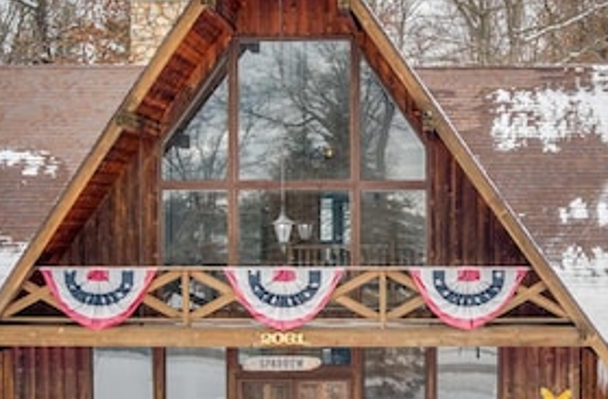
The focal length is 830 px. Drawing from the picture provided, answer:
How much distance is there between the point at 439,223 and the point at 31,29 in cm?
2088

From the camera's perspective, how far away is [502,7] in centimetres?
2655

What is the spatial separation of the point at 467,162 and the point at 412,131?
5.24 ft

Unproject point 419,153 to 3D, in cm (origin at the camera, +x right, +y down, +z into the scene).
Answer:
(164, -65, 1167)

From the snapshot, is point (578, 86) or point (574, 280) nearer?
point (574, 280)

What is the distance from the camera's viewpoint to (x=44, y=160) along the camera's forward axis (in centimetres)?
1484

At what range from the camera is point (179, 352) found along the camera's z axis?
12.3 m

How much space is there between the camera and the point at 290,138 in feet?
39.1

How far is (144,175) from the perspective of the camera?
40.1ft

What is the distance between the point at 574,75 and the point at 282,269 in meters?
7.49

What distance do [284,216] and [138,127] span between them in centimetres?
223

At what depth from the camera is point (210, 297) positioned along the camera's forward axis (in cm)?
1204

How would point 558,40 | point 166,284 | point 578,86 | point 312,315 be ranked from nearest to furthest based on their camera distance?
point 312,315 < point 166,284 < point 578,86 < point 558,40

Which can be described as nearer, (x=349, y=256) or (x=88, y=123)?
(x=349, y=256)

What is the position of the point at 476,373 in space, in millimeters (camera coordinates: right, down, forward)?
(2457, 2510, 11558)

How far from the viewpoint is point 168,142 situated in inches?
480

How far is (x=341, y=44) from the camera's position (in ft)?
39.2

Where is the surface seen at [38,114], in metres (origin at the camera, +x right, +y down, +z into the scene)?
(-4.54, -1.45, 15.69)

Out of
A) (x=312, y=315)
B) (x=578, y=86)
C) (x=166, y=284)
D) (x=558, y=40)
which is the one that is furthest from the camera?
(x=558, y=40)

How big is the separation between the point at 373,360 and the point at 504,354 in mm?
1887

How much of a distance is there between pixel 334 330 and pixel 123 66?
27.2 feet

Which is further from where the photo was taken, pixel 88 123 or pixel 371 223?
pixel 88 123

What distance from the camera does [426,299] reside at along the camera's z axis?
408 inches
